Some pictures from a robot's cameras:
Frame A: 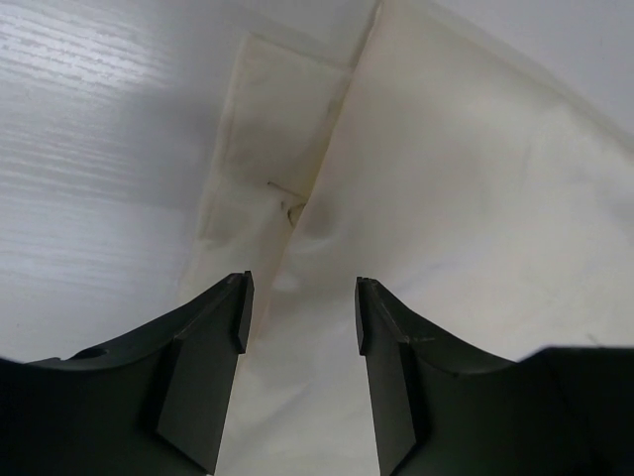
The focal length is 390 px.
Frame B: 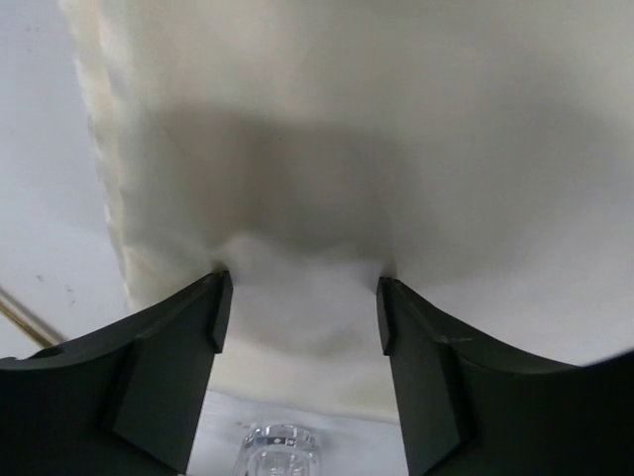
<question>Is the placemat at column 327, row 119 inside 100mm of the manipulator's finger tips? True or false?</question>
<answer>true</answer>
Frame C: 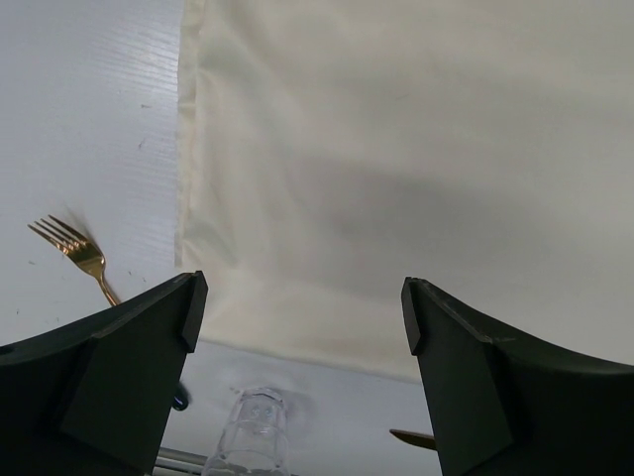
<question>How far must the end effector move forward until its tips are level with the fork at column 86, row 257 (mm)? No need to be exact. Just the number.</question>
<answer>94</answer>
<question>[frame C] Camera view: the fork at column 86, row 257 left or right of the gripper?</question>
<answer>left</answer>
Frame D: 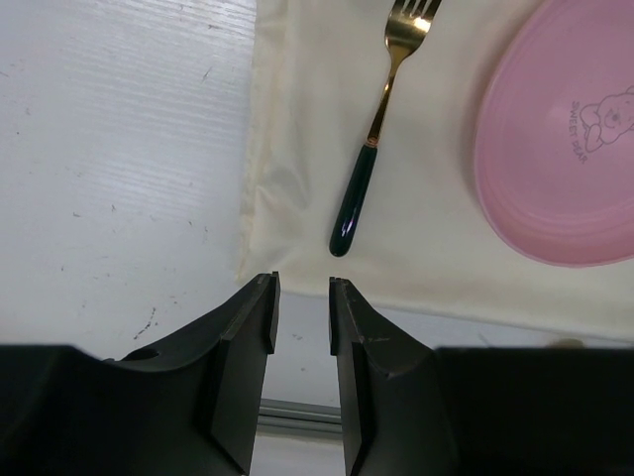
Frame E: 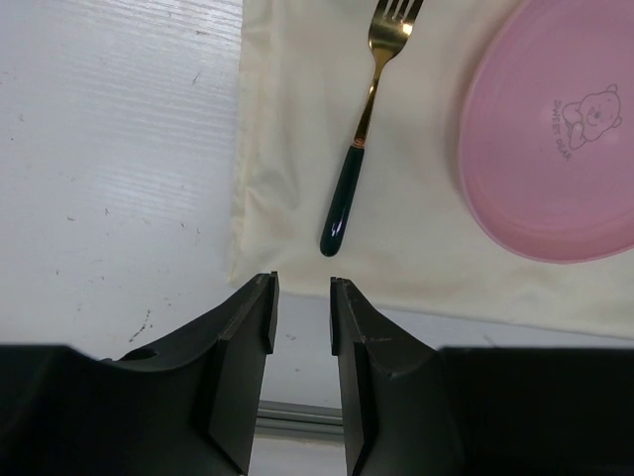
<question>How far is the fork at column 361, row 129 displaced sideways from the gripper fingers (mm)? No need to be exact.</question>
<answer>right: 34</answer>
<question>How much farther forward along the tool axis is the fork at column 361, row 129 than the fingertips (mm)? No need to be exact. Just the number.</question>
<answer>133</answer>
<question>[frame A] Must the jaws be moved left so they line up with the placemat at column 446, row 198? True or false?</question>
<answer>false</answer>
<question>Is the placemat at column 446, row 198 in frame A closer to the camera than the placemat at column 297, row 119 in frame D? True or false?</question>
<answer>true</answer>
